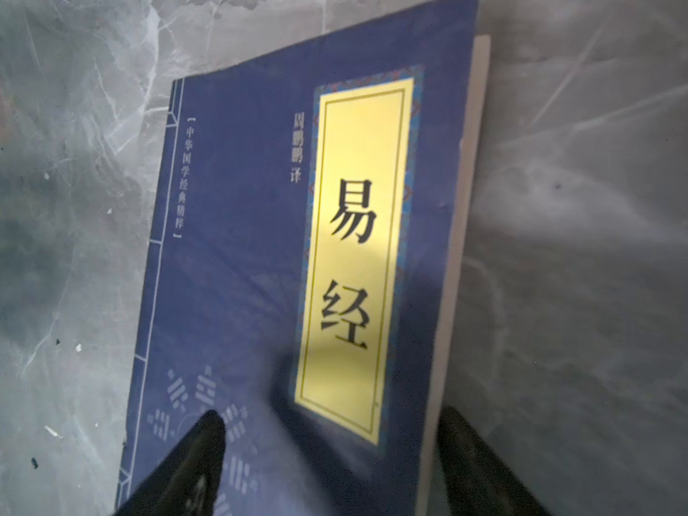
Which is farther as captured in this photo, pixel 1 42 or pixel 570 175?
pixel 1 42

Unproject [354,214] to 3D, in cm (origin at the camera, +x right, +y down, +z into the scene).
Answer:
(0.3, -1.1, 8.5)

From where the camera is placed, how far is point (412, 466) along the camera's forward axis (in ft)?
0.259

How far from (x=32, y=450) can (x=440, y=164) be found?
8.87 inches

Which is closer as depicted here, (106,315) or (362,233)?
(362,233)

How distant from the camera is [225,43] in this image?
0.114m

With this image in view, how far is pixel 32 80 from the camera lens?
0.151m

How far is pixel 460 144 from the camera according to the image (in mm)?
71

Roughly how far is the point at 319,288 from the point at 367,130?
42 mm

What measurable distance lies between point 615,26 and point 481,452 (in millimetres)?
95

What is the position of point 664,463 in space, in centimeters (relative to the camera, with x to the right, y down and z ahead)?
(6.9, 4.2, 7.4)

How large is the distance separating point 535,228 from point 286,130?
0.239 ft

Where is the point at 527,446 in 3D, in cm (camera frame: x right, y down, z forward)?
(4.5, 4.4, 8.3)

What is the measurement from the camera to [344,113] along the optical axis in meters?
0.086

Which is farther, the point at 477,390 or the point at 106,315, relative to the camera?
the point at 106,315

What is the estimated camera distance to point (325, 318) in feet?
0.298

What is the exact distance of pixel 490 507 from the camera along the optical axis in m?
0.065

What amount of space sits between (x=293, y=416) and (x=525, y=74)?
0.107m

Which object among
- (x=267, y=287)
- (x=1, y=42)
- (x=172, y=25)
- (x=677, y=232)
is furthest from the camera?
(x=1, y=42)

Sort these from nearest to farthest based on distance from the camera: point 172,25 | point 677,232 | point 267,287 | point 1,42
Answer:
point 677,232 < point 267,287 < point 172,25 < point 1,42

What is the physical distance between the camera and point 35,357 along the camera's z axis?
153 millimetres

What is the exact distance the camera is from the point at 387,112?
8.0cm

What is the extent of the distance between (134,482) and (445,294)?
0.452 feet
